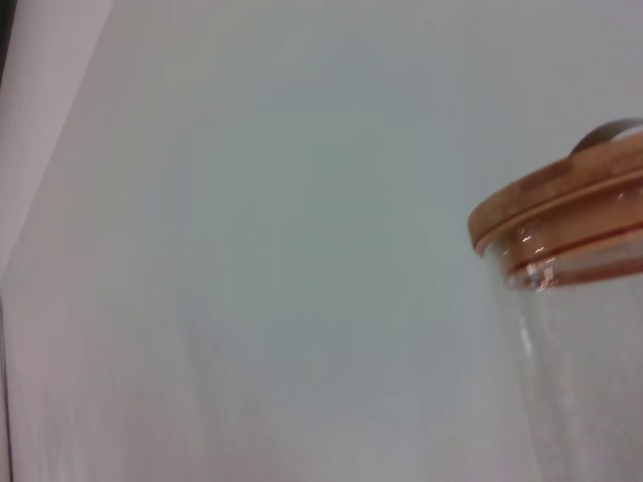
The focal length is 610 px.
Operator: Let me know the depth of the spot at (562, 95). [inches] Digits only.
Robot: 14.7
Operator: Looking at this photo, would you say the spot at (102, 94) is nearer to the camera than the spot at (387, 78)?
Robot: No.
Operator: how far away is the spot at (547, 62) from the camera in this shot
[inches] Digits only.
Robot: 14.9
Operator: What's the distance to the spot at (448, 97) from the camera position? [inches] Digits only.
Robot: 17.4
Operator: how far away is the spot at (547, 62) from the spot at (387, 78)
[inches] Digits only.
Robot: 5.8
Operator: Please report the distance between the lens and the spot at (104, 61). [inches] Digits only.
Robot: 45.2
